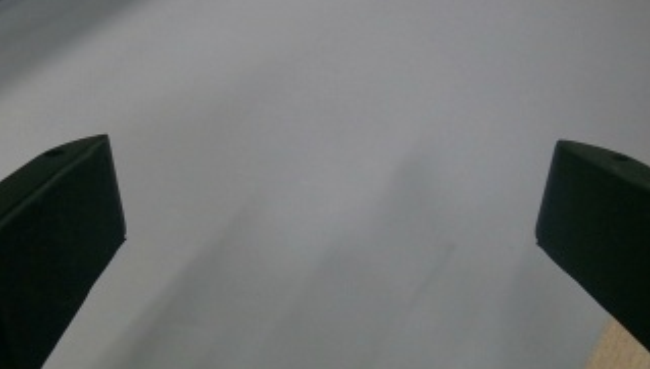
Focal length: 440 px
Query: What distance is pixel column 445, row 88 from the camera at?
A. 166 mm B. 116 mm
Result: A
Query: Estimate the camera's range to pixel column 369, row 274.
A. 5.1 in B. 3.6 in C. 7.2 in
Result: A
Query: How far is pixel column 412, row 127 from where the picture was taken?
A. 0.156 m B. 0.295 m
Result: A
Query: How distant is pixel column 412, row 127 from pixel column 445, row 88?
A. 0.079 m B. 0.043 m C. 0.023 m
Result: C
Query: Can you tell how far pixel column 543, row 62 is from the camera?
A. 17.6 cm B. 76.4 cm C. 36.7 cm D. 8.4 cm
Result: A
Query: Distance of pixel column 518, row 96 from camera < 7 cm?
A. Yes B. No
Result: B
